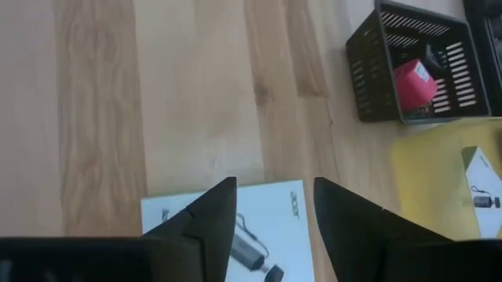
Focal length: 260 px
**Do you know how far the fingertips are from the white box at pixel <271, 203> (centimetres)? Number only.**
7.8

